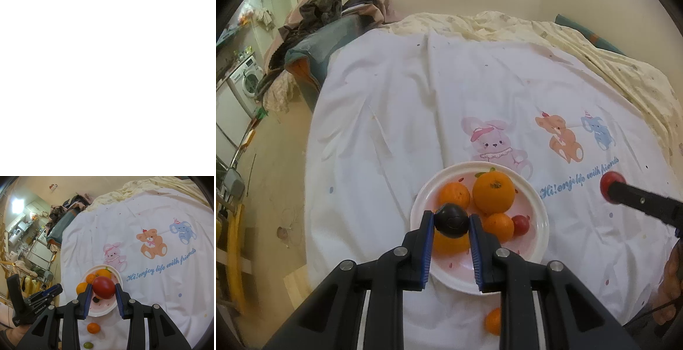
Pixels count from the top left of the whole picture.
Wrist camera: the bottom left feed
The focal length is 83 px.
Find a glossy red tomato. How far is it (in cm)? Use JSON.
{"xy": [104, 287], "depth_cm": 11.0}
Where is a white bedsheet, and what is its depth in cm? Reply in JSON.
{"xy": [134, 229], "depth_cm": 32.1}
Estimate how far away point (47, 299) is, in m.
0.137
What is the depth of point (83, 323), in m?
0.253
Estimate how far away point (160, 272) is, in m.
0.204
